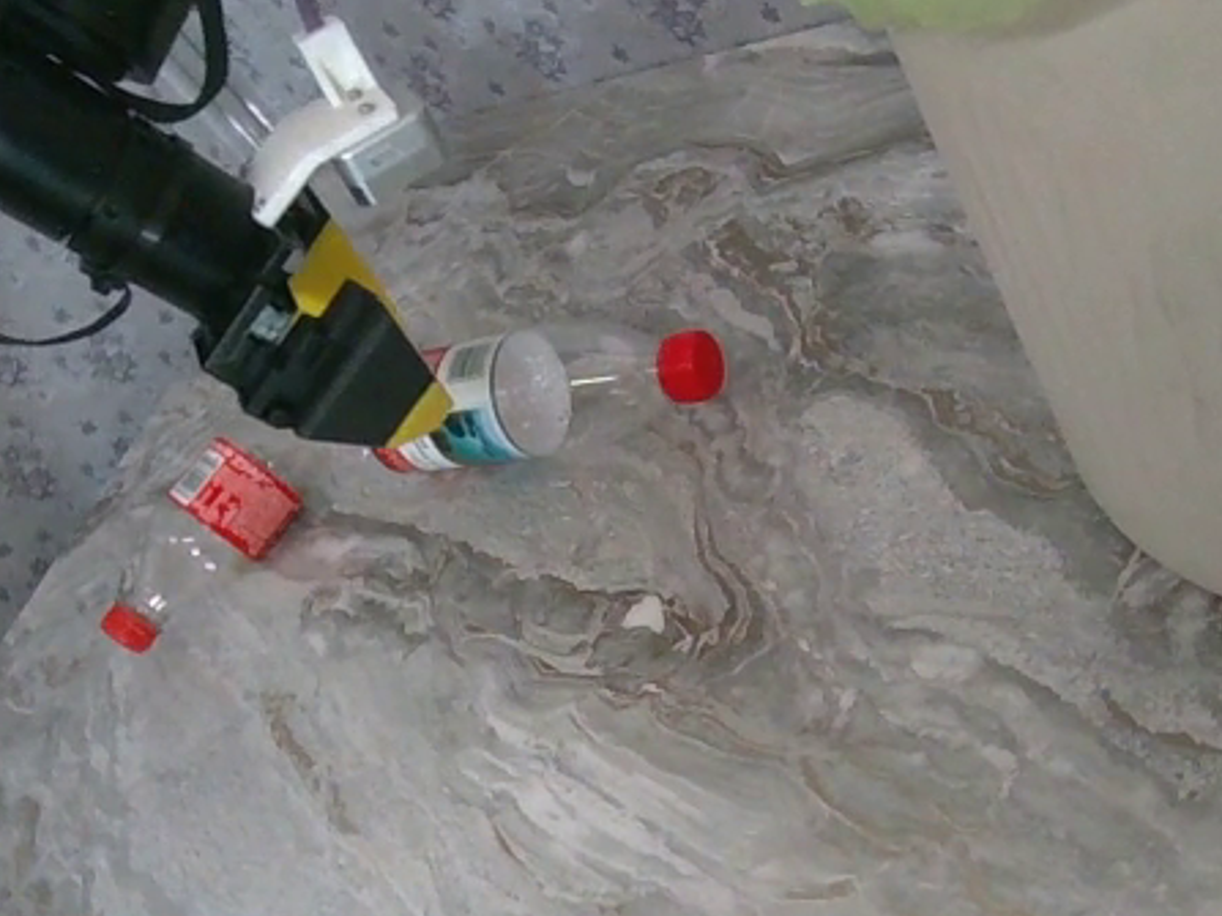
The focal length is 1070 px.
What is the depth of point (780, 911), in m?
0.36
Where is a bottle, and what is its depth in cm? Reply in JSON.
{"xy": [539, 386], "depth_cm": 53.5}
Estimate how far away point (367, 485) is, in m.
0.62
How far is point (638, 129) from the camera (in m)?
0.68
